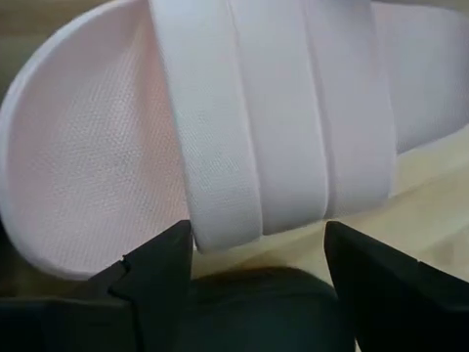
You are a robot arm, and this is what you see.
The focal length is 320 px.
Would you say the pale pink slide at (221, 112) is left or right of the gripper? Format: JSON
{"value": "left"}
